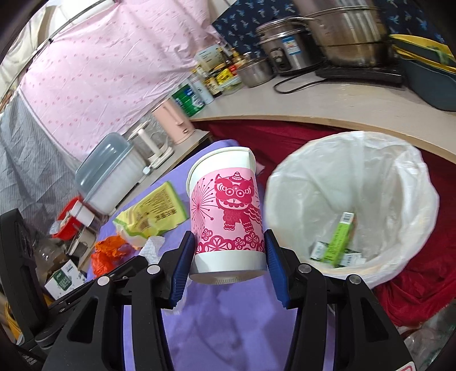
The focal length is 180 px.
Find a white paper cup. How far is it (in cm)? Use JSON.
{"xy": [226, 211], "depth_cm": 10.3}
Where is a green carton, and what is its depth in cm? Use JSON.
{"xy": [339, 239], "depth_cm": 30.5}
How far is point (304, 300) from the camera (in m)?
0.056
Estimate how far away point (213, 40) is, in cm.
92.5
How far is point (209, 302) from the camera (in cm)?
21.9
